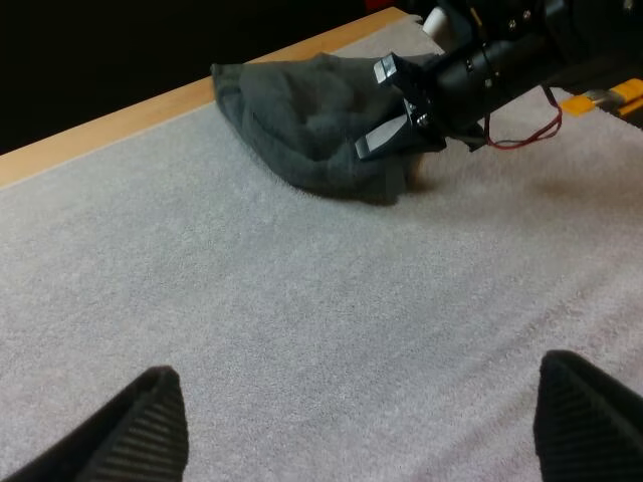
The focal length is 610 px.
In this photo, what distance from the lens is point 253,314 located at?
0.510 metres

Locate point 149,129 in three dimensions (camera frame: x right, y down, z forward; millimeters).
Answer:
(-206, -137, 683)

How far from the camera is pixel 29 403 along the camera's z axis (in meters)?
0.453

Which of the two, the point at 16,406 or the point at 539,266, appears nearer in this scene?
the point at 16,406

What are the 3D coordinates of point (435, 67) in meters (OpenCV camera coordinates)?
(0.084, -0.155, 0.515)

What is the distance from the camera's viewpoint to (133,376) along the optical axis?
469mm

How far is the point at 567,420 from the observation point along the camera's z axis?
0.298 feet

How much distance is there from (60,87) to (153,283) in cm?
35.6

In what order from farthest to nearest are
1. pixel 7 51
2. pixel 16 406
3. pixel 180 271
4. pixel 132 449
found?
pixel 7 51, pixel 180 271, pixel 16 406, pixel 132 449

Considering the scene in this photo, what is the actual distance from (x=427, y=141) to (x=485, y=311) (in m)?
0.158

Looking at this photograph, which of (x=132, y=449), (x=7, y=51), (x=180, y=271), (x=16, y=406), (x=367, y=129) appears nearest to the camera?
(x=132, y=449)

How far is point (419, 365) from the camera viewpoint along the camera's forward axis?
47.6cm

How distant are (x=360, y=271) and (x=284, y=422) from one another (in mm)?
157

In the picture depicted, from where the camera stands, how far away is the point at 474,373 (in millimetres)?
472

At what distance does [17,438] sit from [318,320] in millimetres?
234

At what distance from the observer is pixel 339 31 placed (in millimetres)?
852

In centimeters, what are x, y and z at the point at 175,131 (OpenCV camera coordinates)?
(-17.7, -13.5, 68.2)

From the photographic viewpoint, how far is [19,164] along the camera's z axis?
639 millimetres

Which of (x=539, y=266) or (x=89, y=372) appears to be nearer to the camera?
(x=89, y=372)

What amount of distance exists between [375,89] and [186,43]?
26.7 cm

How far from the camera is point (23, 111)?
73.1cm

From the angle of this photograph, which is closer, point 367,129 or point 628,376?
point 628,376

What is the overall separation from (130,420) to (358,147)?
0.517 m
